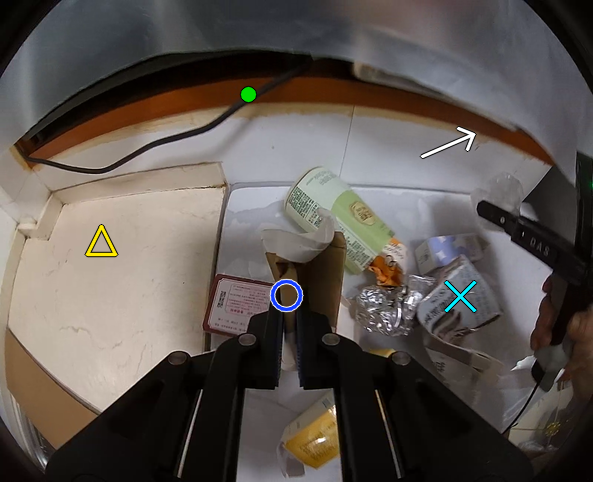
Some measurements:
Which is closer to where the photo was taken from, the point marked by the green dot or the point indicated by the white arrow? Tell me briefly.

The closer one is the point marked by the green dot.

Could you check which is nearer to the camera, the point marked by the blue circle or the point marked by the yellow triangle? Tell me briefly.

I'd say the point marked by the blue circle.

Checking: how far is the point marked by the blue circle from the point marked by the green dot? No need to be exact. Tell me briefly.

Estimated: 6 in.

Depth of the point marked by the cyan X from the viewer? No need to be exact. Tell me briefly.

Maybe 6 in.

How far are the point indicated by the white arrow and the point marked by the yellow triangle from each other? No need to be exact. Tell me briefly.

approx 21 in

